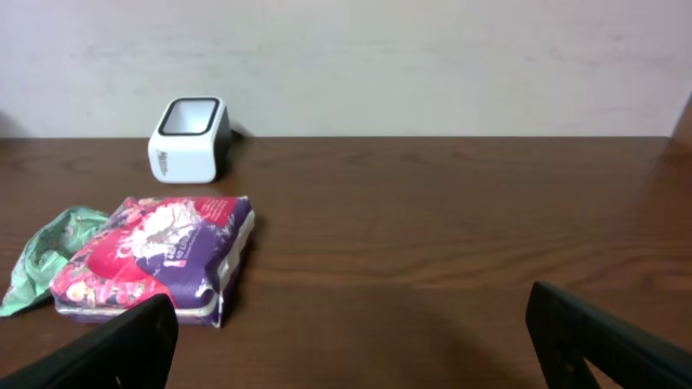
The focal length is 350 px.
lens-to-point at (544, 257) distance - 35.0 cm
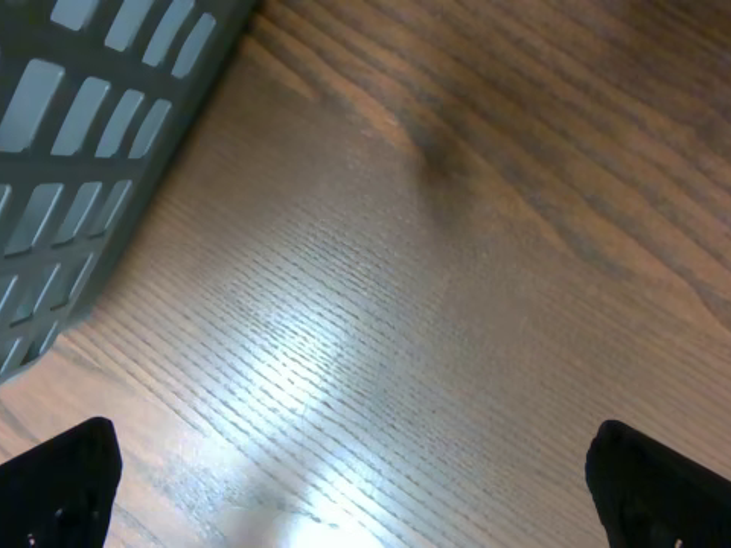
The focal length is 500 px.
lens-to-point at (41, 449) distance - 7.7 cm
